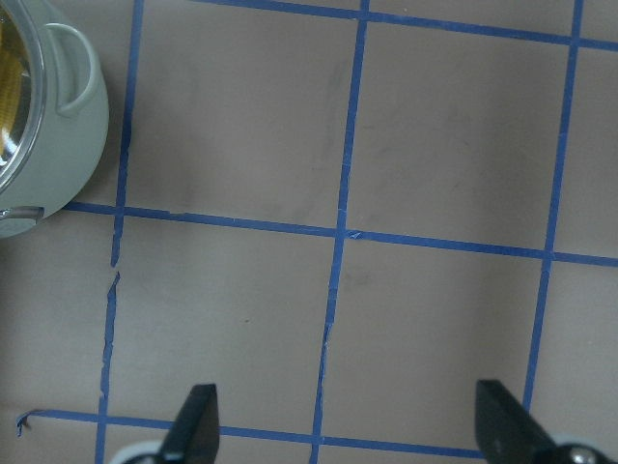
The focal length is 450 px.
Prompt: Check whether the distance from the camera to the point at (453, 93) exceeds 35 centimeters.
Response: yep

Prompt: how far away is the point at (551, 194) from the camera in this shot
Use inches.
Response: It's roughly 19.8 inches from the lens.

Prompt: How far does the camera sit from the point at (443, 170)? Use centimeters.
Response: I'd say 49.8 centimeters.

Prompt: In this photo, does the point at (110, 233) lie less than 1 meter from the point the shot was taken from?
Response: yep

